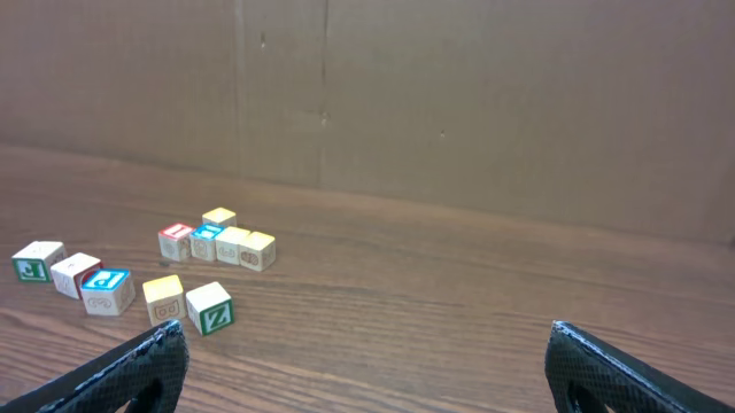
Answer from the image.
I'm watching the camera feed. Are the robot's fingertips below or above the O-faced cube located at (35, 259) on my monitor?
In the picture, the robot's fingertips are below the O-faced cube located at (35, 259).
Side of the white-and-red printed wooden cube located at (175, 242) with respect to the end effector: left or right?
Should be left.
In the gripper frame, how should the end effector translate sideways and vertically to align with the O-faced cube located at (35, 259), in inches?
Shift 12.9in to the left and 5.1in down.
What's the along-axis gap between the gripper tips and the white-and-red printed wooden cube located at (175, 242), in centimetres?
About 28.7cm, forward only.
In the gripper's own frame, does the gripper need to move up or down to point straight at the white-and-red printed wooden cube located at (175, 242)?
Move down.
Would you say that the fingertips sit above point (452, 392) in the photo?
Yes.
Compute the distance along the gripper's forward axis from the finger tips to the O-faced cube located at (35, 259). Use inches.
9.2in forward.
